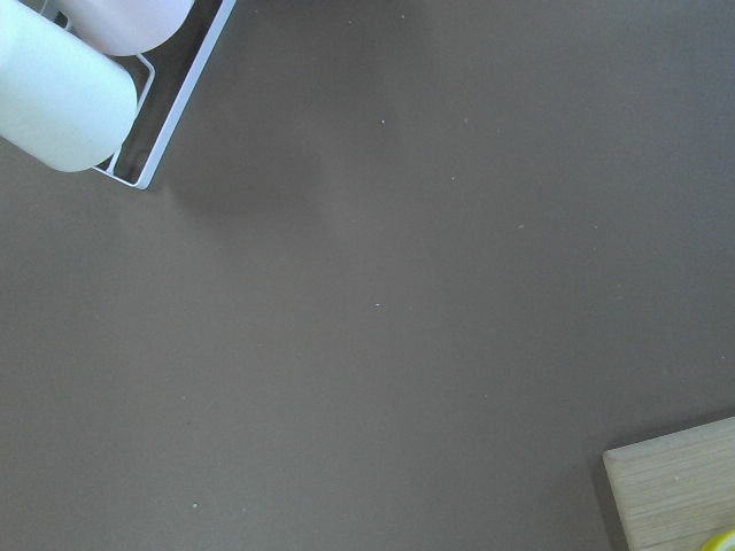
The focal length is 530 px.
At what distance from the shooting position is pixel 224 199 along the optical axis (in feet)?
1.304

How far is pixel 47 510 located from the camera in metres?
0.404

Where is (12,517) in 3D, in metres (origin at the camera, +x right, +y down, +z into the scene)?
(-0.272, 0.183, 0.406)

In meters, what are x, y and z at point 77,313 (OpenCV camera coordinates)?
(-0.220, 0.027, 0.404)

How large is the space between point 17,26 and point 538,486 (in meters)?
0.412

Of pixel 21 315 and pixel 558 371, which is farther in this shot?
pixel 21 315

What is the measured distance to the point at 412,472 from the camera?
385 millimetres

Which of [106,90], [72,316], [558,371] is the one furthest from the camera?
[72,316]

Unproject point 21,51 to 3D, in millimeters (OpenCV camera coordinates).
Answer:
(-167, -110, 255)

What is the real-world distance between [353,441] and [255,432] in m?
0.072

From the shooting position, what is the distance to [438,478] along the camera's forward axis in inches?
15.09

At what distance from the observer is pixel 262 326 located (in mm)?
394

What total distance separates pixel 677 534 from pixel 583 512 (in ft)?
0.190

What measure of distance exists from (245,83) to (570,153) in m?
0.242

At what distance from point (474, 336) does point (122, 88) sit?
0.901 feet

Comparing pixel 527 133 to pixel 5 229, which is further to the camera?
pixel 5 229

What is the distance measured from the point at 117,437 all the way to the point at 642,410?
38.2 cm

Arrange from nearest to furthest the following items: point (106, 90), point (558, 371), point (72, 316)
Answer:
point (106, 90) < point (558, 371) < point (72, 316)

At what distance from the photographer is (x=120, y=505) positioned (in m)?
0.400

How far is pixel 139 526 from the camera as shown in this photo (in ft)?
1.307

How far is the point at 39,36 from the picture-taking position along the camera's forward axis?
0.262m

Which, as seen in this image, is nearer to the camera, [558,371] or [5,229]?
[558,371]

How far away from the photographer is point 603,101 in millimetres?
378
